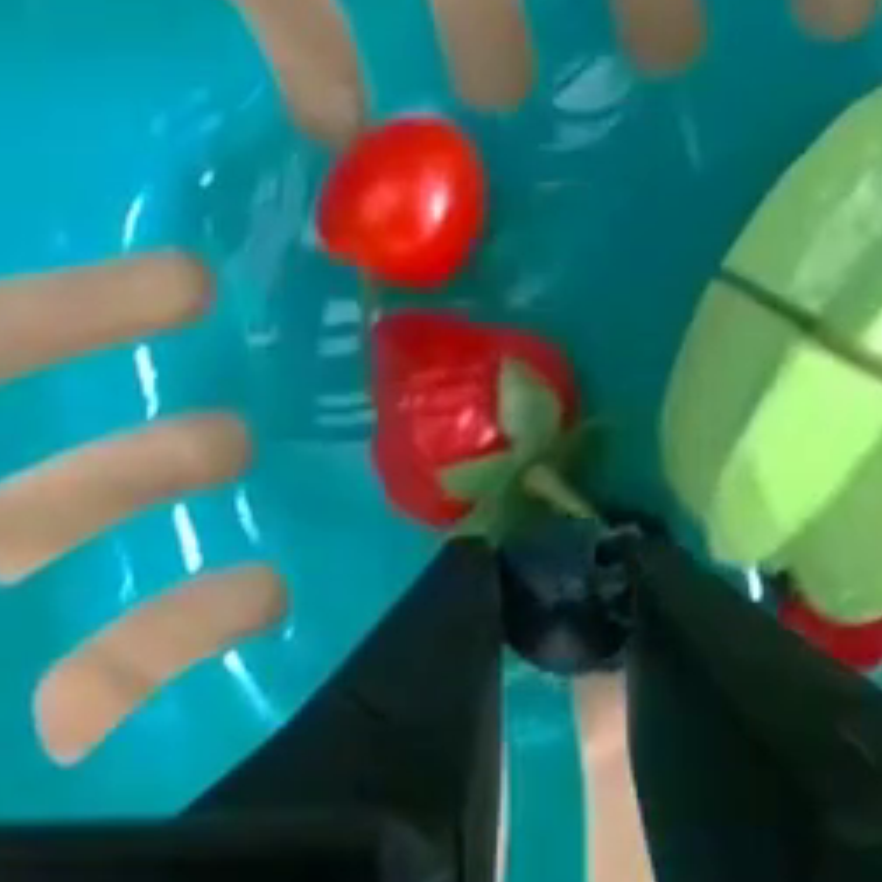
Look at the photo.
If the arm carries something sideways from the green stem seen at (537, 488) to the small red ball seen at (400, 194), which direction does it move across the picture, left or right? left
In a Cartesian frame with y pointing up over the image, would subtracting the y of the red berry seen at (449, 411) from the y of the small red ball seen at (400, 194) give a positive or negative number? positive
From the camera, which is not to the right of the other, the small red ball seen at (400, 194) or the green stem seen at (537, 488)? the small red ball
